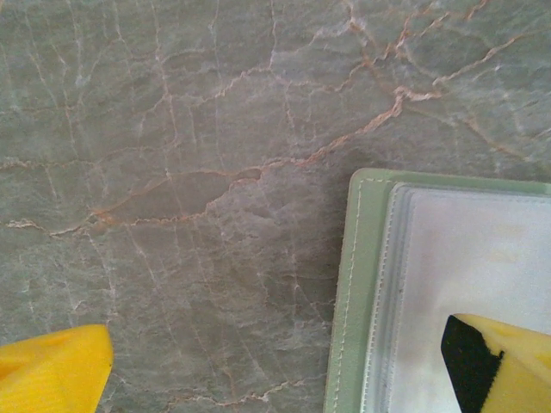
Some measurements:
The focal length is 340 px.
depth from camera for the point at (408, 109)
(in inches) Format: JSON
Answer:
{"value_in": 4.4}
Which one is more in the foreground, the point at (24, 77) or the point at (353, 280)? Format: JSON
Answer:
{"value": "point at (353, 280)"}
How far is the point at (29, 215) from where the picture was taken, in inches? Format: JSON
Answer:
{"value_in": 5.8}
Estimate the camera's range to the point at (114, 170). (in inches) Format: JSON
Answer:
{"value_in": 5.4}
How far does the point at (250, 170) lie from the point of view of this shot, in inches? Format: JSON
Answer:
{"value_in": 4.9}
